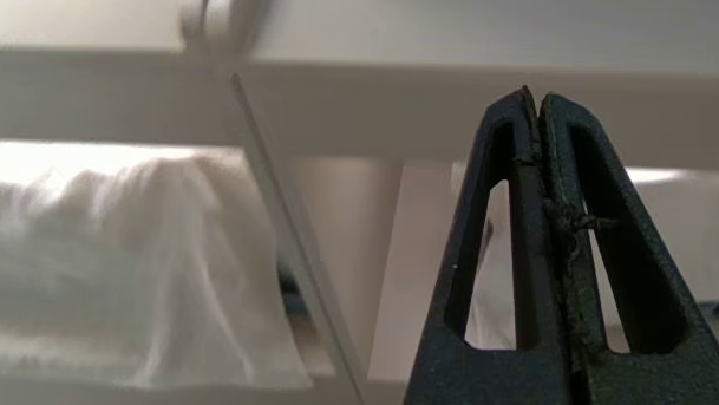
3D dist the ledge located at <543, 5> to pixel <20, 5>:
0.329 metres
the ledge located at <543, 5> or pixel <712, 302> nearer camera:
The ledge located at <543, 5>
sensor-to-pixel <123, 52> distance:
0.477 metres
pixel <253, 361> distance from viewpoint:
0.880 metres
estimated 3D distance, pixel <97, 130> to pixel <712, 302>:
0.630 metres
